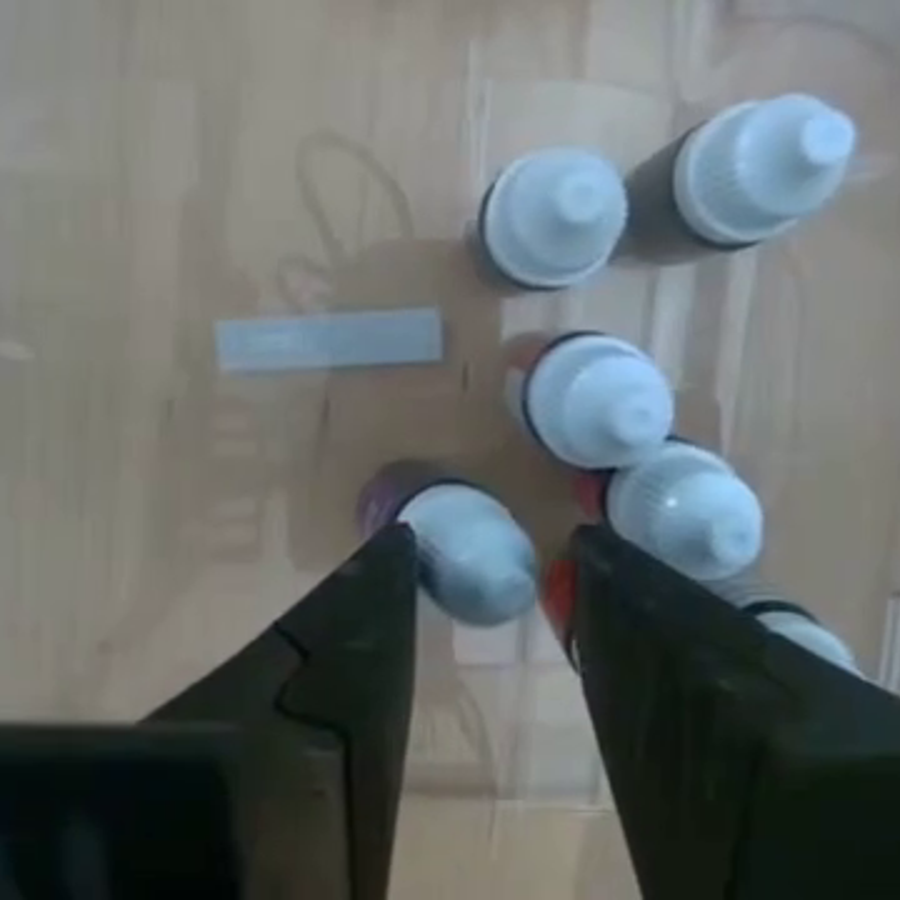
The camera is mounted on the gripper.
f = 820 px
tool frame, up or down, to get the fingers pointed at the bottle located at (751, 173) Up.
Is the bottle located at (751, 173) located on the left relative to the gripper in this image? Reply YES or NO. NO.
